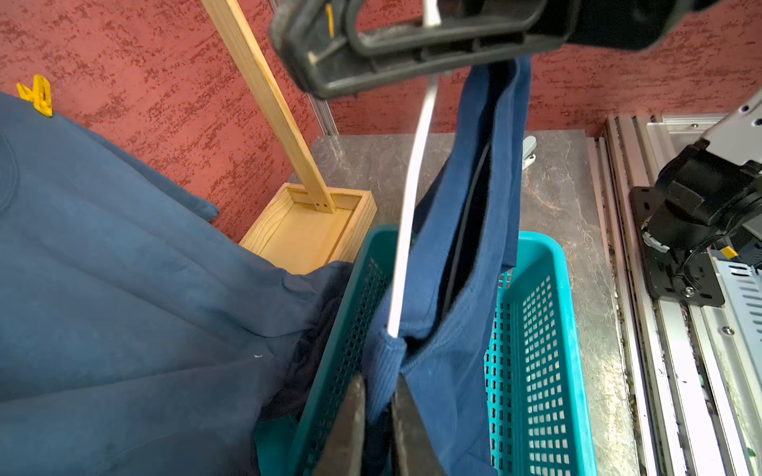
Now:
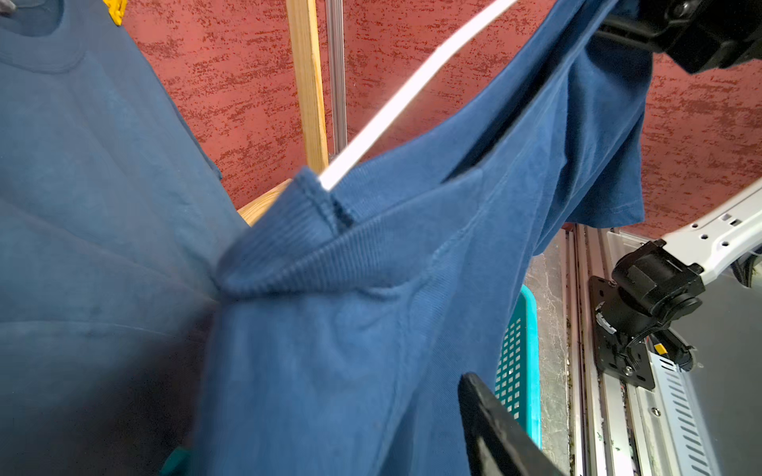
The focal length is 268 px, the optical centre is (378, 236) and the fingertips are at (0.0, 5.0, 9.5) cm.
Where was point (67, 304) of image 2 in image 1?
[79, 456]
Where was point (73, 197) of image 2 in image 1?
[54, 342]
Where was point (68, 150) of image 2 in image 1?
[33, 298]
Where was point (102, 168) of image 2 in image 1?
[77, 293]
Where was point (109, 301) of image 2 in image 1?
[119, 432]
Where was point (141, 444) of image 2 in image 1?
out of view
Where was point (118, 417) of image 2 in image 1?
out of view
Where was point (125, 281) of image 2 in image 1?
[127, 407]
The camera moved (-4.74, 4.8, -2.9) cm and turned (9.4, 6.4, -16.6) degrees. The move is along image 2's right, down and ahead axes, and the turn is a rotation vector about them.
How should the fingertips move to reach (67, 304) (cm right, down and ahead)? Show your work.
In image 1: (79, 456)
Lens distortion: small
With the camera's turn undone = (79, 456) rotated by (-9.4, -6.4, 16.6) degrees = (-137, 451)
Shift in x = -137 - 67 = -204 px
Pixels from centre = -137 - 378 = -515 px
Depth = (focal length · move right - pixels from centre · move ahead) / shift = (268 · (-4.74) - (-515) · (-2.9)) / (-204) = (-1270.32 - 1493.5) / (-204) = -2763.82 / (-204) = 13.5 cm
Right of the camera ≈ -15.7 cm
Down from the camera ≈ 3.2 cm
Offset = (right, down, depth) - fingertips = (-15.7, 3.2, 13.5) - (0.0, 5.0, 9.5) = (-15.7, -1.8, 4.0) cm
Between the fingers? no
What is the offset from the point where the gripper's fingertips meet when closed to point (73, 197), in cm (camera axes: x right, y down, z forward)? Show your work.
In image 1: (54, 342)
Lens distortion: small
With the camera's turn undone = (54, 342) rotated by (-9.4, -6.4, 16.6) degrees = (-85, 291)
Shift in x = -85 - 73 = -158 px
Pixels from centre = -85 - 378 = -463 px
Depth = (focal length · move right - pixels from centre · move ahead) / shift = (268 · (-4.74) - (-463) · (-2.9)) / (-158) = (-1270.32 - 1342.7) / (-158) = -2613.02 / (-158) = 16.5 cm
Right of the camera ≈ -18.8 cm
Down from the camera ≈ -2.2 cm
Offset = (right, down, depth) - fingertips = (-18.8, -2.2, 16.5) - (0.0, 5.0, 9.5) = (-18.8, -7.2, 7.0) cm
Between the fingers? no
